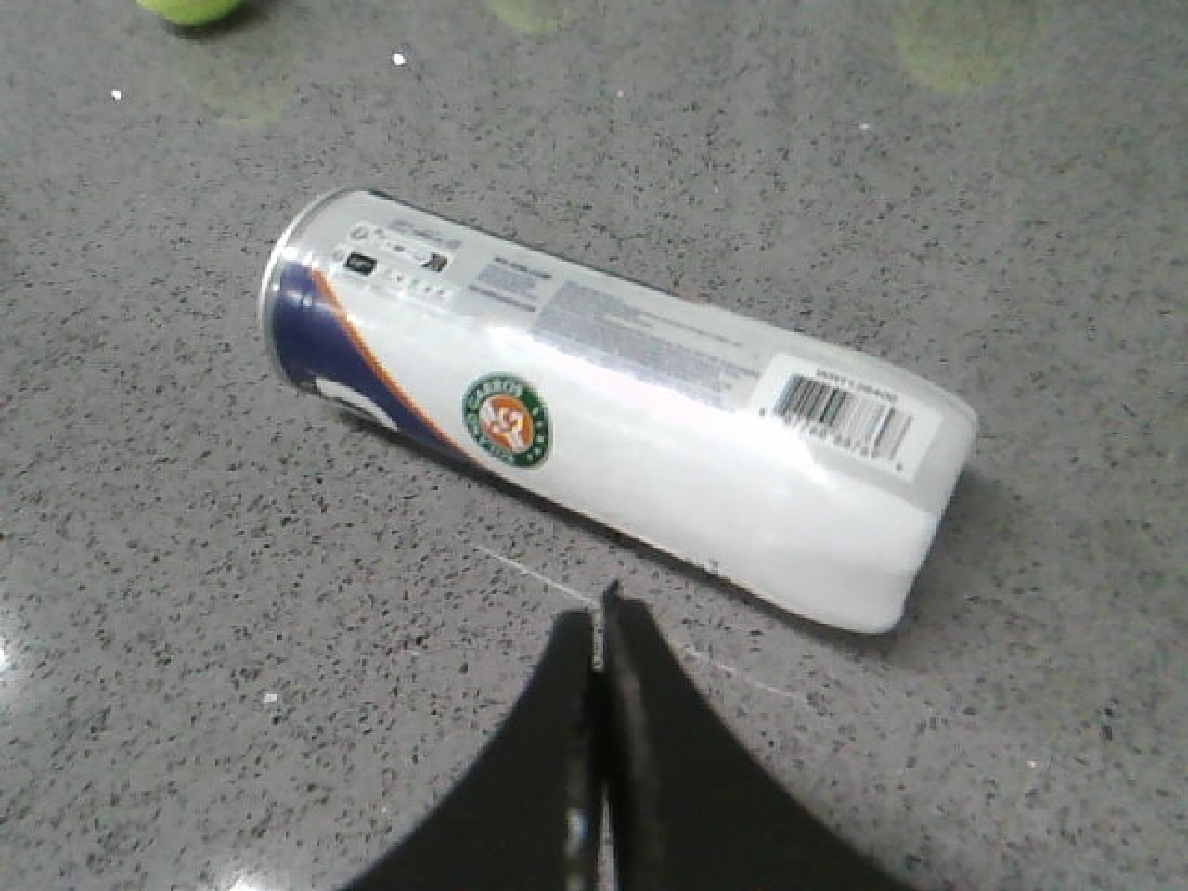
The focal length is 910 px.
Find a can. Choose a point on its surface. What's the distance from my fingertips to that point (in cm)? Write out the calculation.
Where the fingertips would meet: pixel (611, 674), depth ≈ 11.7 cm
Can: pixel (773, 455), depth ≈ 23.1 cm
Ahead = object depth - fingertip depth = 23.1 - 11.7 = 11.4 cm
Right of the fingertips ≈ 4.4 cm
Down from the fingertips ≈ -2.4 cm
Straight-line distance = √(ahead² + right² + down²) = √(11.4² + 4.4² + (-2.4)²) = 12.5 cm
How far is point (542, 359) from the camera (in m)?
0.25
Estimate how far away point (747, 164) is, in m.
0.39
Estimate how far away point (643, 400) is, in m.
0.24
